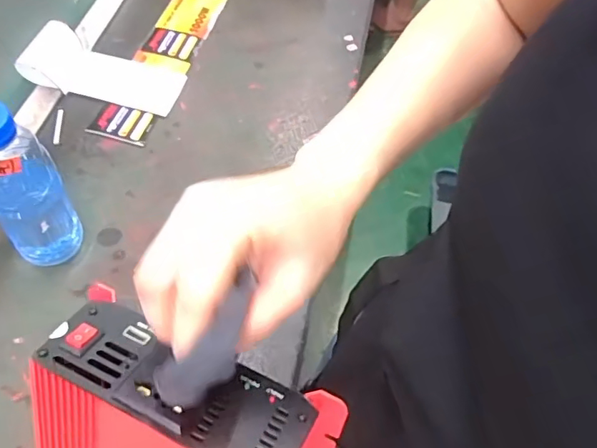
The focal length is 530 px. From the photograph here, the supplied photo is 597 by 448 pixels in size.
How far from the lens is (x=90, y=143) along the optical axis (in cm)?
66.0

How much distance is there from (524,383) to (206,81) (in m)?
0.63

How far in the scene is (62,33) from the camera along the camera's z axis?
70.3cm

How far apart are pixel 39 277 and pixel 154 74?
33.2 cm

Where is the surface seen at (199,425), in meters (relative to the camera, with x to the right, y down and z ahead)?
(-0.049, 0.098, 0.261)

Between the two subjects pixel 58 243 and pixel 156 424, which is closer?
pixel 156 424

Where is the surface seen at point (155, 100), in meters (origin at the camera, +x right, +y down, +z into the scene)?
(-0.197, -0.169, 0.707)

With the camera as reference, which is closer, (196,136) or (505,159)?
(505,159)

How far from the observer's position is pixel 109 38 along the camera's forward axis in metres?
0.76

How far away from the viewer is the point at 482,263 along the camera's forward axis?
219 millimetres

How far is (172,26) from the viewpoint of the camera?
780 millimetres

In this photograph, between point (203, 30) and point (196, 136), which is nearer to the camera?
point (196, 136)

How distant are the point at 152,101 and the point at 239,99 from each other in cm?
11.9

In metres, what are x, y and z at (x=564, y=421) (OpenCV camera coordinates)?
(0.084, 0.062, 0.177)

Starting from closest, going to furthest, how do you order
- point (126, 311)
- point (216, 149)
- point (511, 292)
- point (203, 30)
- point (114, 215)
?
1. point (511, 292)
2. point (126, 311)
3. point (114, 215)
4. point (216, 149)
5. point (203, 30)

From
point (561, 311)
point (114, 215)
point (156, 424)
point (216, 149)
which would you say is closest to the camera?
point (561, 311)

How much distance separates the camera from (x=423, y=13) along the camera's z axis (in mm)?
365

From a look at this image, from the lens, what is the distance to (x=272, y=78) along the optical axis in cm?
75.8

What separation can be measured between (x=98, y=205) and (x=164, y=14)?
344mm

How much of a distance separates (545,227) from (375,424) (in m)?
0.18

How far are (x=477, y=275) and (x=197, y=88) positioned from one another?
586mm

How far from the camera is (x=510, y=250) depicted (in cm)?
20.4

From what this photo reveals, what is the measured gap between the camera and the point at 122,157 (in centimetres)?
65.7
